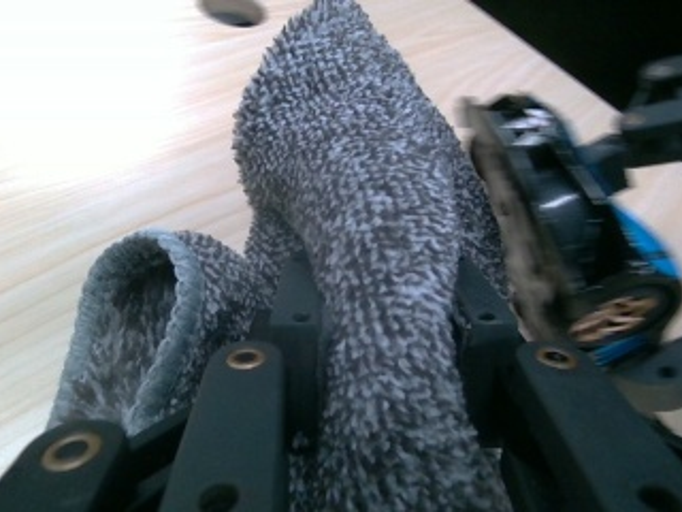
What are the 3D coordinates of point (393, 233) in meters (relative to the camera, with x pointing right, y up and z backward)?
(0.009, 0.004, -0.080)

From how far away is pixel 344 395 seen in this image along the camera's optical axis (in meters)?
0.07

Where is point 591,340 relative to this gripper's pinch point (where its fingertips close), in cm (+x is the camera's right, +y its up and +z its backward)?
(6.2, -1.6, -1.5)

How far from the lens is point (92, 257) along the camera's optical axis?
0.658 ft

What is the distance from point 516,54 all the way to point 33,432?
45.4 centimetres

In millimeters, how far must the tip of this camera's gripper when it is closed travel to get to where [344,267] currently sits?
36

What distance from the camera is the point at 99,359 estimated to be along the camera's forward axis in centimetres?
10.0

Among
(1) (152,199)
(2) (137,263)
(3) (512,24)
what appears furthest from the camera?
(3) (512,24)

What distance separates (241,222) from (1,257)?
104 mm

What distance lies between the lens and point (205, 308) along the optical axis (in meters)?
0.09

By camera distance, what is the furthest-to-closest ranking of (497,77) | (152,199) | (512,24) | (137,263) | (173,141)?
(512,24) > (497,77) > (173,141) > (152,199) > (137,263)

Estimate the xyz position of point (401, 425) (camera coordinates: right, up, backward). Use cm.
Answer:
(0.8, -2.4, -6.5)

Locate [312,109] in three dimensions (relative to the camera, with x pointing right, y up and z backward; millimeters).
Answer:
(-6, 30, -93)

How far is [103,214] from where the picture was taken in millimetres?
214

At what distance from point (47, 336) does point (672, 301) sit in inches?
8.26

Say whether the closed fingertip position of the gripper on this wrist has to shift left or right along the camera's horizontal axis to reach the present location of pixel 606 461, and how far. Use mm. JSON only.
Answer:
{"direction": "right", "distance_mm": 22}

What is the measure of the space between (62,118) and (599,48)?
514 mm

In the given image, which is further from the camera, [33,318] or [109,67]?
[109,67]

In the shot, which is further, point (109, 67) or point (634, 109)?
point (109, 67)

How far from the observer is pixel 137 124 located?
0.25m

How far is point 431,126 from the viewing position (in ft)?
0.32

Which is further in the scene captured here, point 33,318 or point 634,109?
point 33,318

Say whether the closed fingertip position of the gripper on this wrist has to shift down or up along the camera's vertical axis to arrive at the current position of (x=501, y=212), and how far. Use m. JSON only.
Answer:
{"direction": "up", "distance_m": 0.020}

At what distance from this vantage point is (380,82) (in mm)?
97

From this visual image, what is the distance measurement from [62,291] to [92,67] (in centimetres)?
14.7

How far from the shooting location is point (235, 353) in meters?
0.07

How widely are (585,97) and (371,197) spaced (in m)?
0.42
